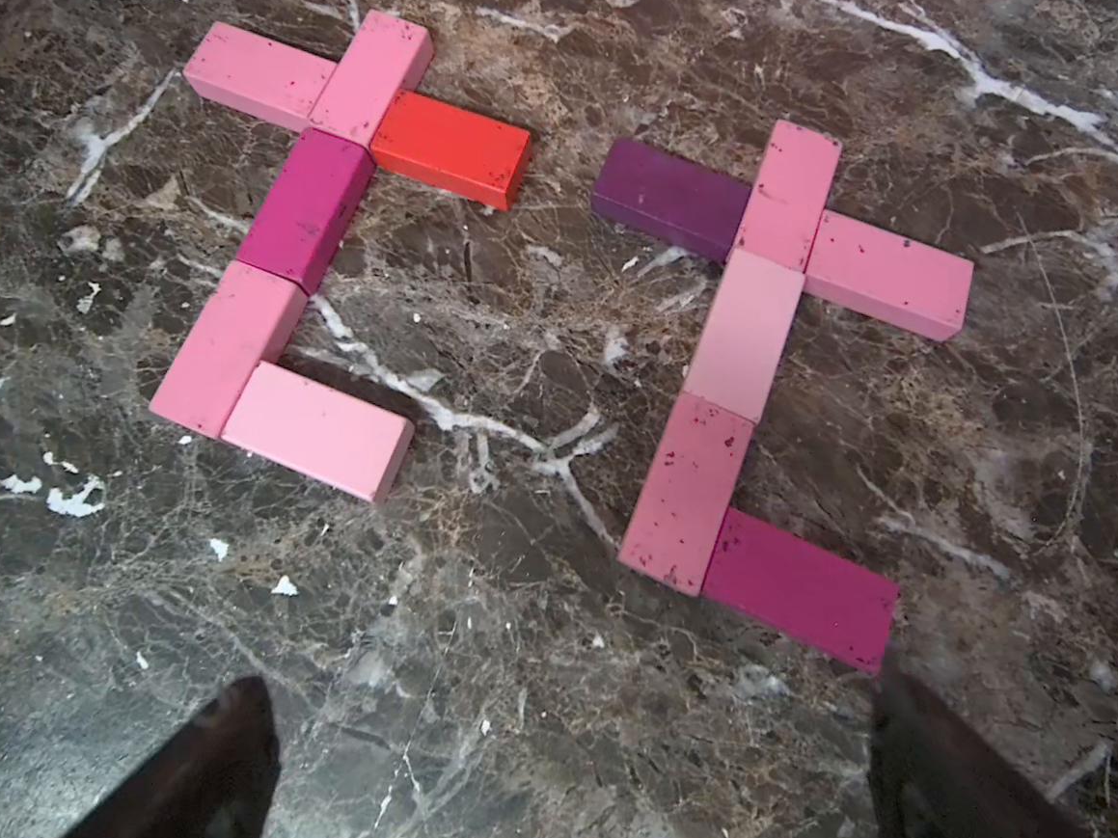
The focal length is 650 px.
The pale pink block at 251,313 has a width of one inch.
